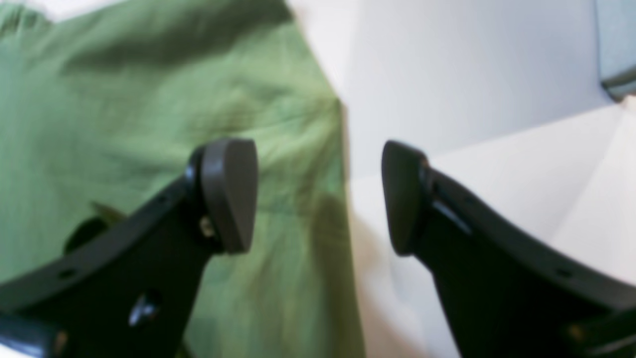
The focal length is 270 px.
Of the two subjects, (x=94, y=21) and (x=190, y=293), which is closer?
(x=190, y=293)

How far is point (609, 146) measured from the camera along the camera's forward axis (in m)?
0.15

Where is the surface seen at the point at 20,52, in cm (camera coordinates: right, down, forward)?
(-18.6, -7.9, 16.5)

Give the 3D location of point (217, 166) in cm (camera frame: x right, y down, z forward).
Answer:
(-2.9, -0.4, 7.9)

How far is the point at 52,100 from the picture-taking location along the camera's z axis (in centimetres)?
16.3

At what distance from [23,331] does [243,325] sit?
120 millimetres

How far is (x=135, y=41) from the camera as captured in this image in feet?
0.54

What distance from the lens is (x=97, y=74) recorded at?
0.539ft

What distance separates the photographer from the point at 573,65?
161 mm

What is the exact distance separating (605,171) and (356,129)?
145 mm

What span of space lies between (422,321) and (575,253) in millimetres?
92

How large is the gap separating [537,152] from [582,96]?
0.05 meters

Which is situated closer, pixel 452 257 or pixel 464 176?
pixel 452 257

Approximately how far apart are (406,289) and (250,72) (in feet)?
0.50

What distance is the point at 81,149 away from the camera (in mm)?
160

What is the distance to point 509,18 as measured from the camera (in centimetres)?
16.5

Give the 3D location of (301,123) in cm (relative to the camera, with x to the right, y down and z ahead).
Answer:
(-1.0, -3.2, 15.9)

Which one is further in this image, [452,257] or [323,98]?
[323,98]

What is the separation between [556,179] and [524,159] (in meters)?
0.02

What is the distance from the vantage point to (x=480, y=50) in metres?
0.16

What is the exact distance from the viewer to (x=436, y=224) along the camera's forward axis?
0.258 ft
